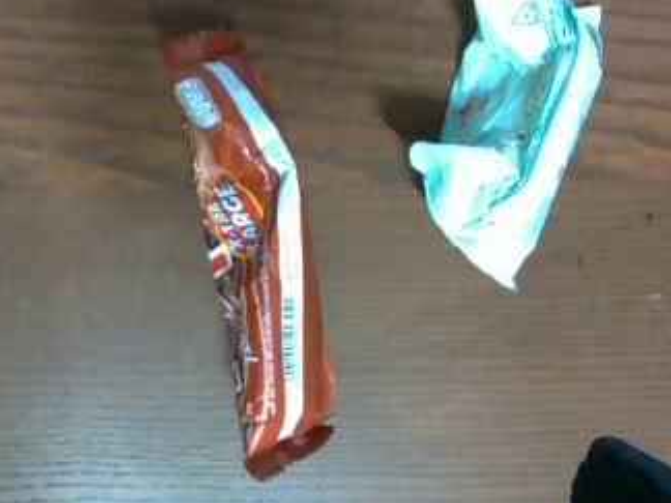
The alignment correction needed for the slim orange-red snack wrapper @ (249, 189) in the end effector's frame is 0.1 centimeters to the left and 2.4 centimeters down.
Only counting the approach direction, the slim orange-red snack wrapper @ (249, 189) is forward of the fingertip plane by 16.9 centimeters.
